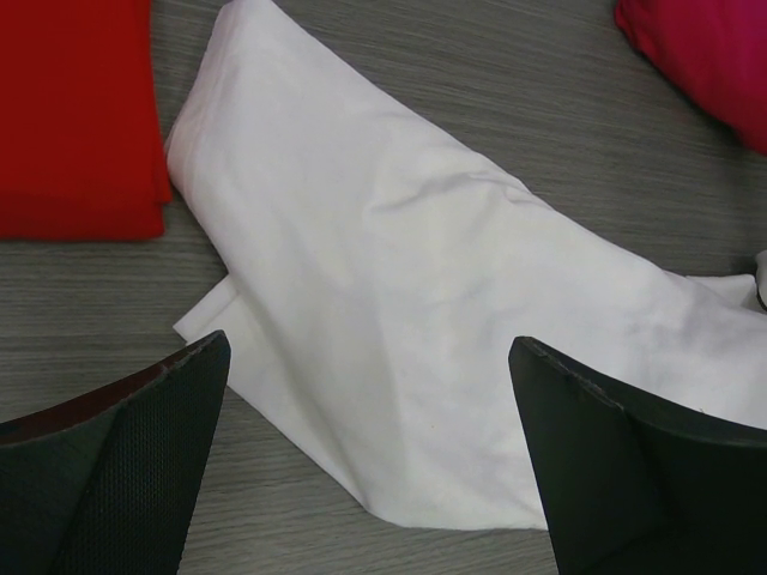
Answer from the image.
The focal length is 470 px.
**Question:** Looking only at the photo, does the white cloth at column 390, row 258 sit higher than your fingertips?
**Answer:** yes

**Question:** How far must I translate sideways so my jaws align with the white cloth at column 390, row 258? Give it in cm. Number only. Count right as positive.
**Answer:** 0.7

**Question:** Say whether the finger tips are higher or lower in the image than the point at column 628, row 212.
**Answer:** lower

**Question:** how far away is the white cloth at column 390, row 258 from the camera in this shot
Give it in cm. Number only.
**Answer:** 26.1

